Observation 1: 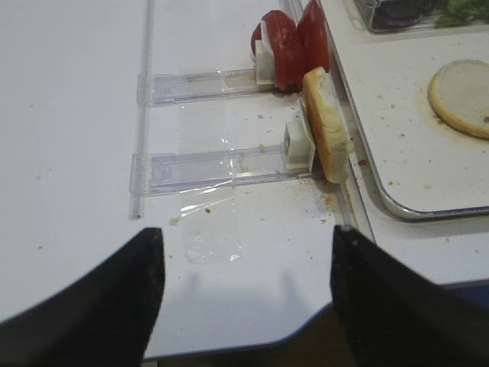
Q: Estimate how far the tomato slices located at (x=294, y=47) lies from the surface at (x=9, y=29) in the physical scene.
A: 34.9 cm
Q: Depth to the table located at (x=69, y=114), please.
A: 37.0 cm
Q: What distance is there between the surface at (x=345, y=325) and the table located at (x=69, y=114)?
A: 34.5 cm
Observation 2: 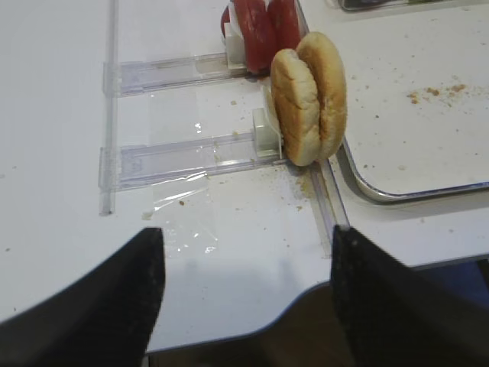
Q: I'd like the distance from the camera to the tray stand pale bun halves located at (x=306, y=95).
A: 24.1 cm
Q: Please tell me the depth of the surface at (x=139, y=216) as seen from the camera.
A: 29.4 cm
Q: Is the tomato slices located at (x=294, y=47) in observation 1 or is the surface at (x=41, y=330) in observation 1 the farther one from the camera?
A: the tomato slices located at (x=294, y=47) in observation 1
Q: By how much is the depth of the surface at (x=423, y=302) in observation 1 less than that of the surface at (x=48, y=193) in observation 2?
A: 23.4 cm
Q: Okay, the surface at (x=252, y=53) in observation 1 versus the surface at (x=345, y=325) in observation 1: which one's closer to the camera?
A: the surface at (x=345, y=325) in observation 1
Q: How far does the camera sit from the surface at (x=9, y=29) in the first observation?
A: 45.0 cm
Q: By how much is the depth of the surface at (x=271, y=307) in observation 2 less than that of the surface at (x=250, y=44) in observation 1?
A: 16.1 cm
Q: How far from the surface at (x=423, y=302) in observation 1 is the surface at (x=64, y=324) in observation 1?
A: 6.6 cm
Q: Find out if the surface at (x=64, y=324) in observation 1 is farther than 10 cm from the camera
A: no
